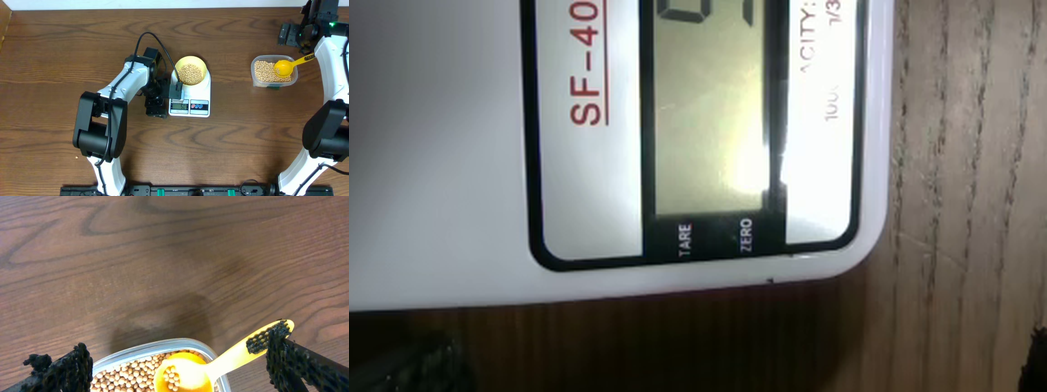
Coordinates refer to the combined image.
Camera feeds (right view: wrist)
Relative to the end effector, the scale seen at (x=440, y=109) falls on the left.
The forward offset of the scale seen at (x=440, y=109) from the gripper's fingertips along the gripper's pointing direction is 0.010 m.
